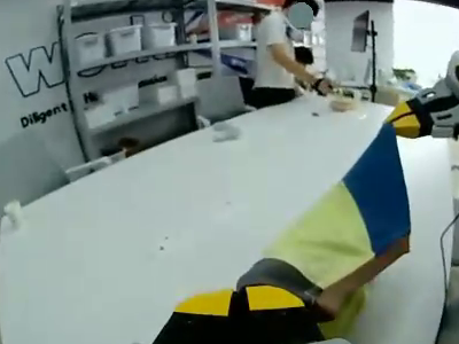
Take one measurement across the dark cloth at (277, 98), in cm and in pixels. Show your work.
Physical size ≈ 32.6 cm
Opposite edges: (250, 98), (294, 98)
Size in pixels = 294 − 250 = 44 px
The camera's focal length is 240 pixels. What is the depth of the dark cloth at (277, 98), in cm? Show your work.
Depth = focal length × physical size / size in pixels = 240 × 32.6 / 44 = 177.8 cm
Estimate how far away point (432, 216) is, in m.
0.51
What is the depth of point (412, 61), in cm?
390.3
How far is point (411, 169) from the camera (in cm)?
74.4
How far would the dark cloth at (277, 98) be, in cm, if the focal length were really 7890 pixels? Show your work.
Depth = focal length × physical size / size in pixels = 7890 × 32.6 / 44 = 5845.8 cm
